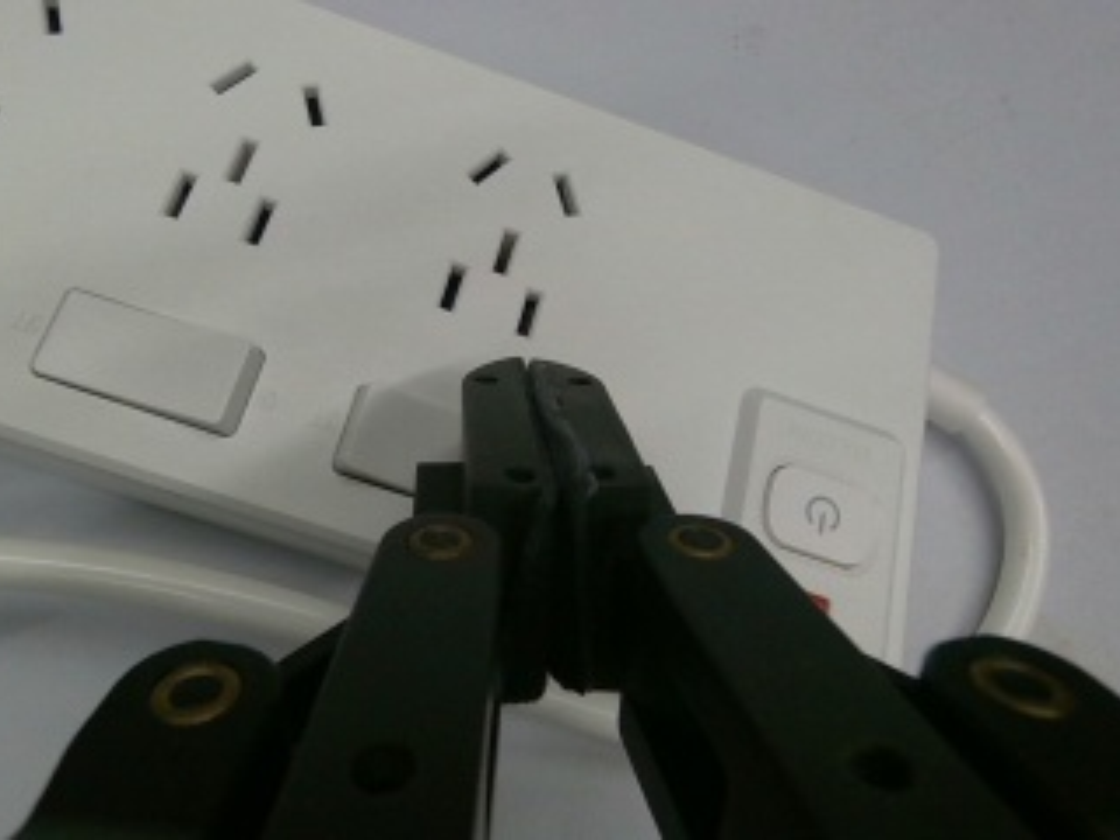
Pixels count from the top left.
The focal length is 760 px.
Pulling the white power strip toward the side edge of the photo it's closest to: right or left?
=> left
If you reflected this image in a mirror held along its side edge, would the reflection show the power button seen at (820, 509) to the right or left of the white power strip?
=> left
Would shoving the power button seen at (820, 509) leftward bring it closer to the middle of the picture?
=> yes
